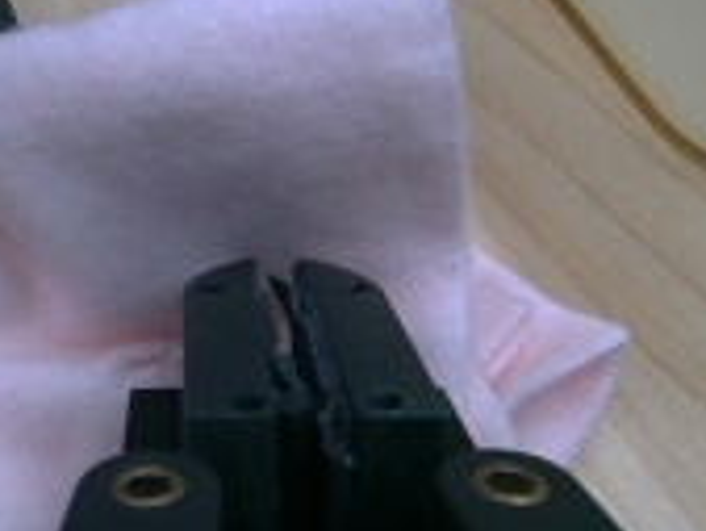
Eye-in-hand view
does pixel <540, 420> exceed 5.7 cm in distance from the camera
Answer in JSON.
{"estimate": true}
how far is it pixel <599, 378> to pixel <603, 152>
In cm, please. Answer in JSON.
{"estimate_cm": 4.7}
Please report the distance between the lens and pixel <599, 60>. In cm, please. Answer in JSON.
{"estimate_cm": 16.8}
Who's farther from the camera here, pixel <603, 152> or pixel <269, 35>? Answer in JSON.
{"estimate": "pixel <603, 152>"}
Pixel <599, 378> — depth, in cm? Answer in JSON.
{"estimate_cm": 12.6}
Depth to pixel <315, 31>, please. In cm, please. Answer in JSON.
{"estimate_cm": 8.2}
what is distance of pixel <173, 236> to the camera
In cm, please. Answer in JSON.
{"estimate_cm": 9.0}
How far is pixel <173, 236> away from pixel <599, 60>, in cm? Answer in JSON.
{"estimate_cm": 10.4}
